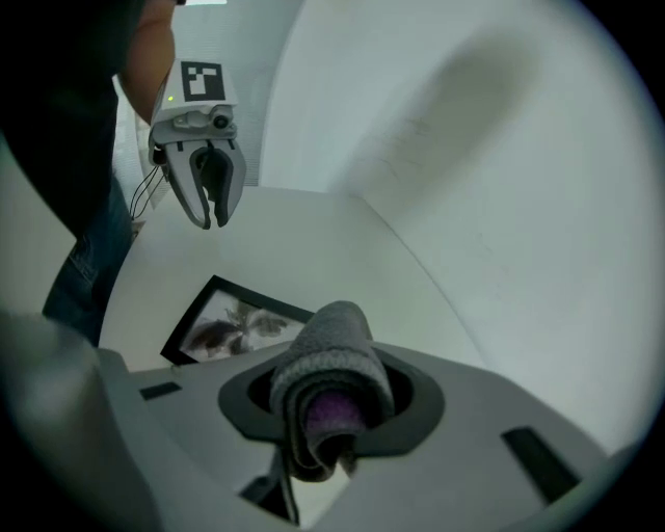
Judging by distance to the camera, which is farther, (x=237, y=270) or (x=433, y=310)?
(x=433, y=310)

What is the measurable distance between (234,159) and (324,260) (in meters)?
0.20

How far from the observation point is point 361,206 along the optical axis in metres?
0.50

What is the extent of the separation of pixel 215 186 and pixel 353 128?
59.2 cm

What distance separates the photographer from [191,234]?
0.21 meters

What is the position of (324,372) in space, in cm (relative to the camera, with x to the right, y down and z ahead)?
(-0.3, 3.8, 4.8)

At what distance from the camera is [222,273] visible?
0.625ft

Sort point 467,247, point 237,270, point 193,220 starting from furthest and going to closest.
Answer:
point 467,247
point 237,270
point 193,220

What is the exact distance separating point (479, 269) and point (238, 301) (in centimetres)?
42.4

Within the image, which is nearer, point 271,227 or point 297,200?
point 271,227

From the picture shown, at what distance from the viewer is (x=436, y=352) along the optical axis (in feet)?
0.70

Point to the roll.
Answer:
(326, 357)

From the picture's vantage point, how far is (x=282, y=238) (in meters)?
0.28

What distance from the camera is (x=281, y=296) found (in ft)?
0.66

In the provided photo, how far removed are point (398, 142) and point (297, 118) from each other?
61.1cm

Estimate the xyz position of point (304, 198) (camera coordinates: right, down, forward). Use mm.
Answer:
(-79, -177, 409)

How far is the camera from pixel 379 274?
0.29m

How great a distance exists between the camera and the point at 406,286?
29.9 cm
